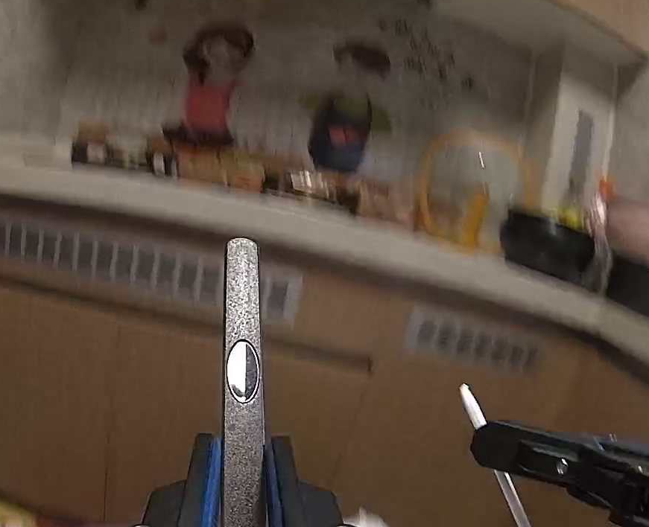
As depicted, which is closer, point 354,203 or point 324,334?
point 324,334

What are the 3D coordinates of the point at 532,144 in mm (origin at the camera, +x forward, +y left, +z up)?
(1222, -615, 362)

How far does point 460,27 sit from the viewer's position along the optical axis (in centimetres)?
123.4

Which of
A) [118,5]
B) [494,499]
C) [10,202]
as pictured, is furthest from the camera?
[118,5]

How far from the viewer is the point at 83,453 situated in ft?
2.521

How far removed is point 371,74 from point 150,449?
44.09 inches

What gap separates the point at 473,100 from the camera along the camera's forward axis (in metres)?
1.271

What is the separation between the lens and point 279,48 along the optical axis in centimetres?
122.0

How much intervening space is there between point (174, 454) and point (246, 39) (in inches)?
43.61

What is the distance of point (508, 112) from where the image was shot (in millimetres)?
1282

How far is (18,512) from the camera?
2.703ft

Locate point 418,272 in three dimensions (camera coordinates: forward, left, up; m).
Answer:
(0.724, -0.150, -0.012)

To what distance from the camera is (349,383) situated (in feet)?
2.534

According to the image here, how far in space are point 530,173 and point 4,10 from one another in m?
1.420

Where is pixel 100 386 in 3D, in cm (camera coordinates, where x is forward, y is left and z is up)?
(74.6, 40.8, -22.1)

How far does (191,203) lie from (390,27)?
0.912 meters

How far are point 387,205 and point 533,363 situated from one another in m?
0.654

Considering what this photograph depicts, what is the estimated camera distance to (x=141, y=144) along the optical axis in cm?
123.6

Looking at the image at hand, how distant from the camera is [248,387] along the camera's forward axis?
0.129m

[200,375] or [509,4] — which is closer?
[200,375]

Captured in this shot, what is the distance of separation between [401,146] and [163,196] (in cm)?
80.0

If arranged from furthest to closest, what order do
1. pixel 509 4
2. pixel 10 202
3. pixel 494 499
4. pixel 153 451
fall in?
pixel 509 4 → pixel 494 499 → pixel 153 451 → pixel 10 202

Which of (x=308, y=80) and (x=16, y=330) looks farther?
(x=308, y=80)
